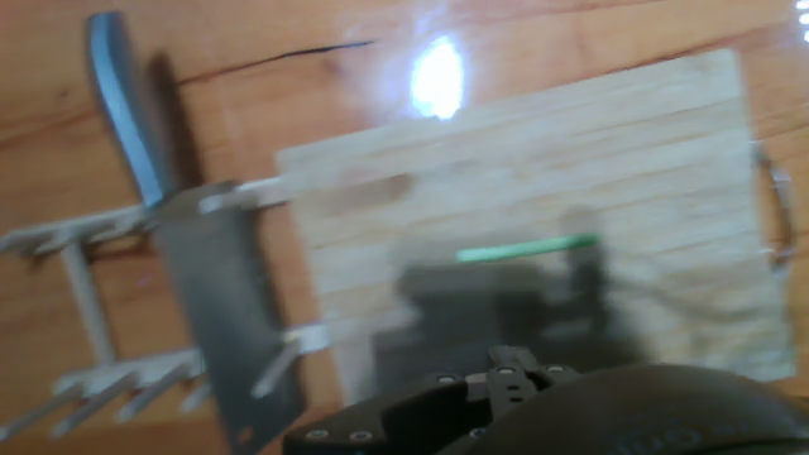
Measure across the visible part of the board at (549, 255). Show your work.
Real span ≈ 32.0 cm
Edge pixels: (320, 303), (755, 213)
Span in the image = sqrt((755 - 320)^2 + (303 - 213)^2) = 444 px
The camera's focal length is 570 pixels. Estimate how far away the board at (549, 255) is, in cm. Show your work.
Depth = focal length * real span / span in the image = 570 * 32.0 / 444 = 41.1 cm
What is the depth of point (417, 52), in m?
0.42
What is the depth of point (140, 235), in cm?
43.6
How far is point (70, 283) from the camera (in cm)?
44.3
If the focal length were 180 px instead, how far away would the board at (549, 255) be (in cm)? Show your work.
Depth = focal length * real span / span in the image = 180 * 32.0 / 444 = 13.0 cm
